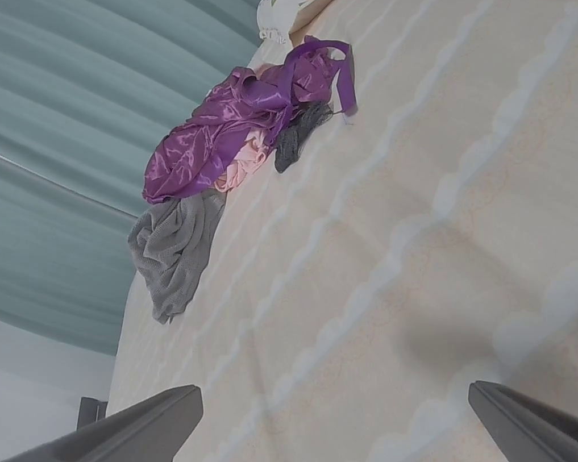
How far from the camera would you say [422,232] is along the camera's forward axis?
0.460 feet

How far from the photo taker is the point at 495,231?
0.106 meters

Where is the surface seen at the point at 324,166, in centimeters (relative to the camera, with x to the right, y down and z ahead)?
(3.0, -5.6, 25.1)

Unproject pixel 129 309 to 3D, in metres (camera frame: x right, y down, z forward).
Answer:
(-0.756, 0.358, 1.287)

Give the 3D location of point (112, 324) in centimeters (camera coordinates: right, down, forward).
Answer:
(-148.7, 75.3, 222.6)

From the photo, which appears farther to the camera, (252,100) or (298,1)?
(298,1)

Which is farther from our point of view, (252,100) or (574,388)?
(252,100)

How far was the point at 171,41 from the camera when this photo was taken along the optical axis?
124.8cm

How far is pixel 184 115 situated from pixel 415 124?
1525 mm

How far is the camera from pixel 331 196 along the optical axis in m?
0.225

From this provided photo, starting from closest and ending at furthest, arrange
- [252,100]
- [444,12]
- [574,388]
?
[574,388] < [444,12] < [252,100]

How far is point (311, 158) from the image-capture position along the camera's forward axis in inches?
10.91

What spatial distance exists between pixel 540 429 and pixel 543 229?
0.076 metres

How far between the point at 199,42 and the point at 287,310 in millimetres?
1510

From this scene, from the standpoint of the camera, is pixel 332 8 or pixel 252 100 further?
pixel 332 8

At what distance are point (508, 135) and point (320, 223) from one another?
0.464 feet

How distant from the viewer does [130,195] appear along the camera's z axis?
1.647 metres

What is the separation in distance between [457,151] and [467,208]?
36 millimetres

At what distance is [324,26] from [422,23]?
0.288 metres

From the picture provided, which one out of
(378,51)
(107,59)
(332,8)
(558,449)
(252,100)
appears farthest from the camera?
(107,59)

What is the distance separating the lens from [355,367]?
5.65 inches

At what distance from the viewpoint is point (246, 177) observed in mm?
439

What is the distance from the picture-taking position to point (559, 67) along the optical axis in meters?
0.097
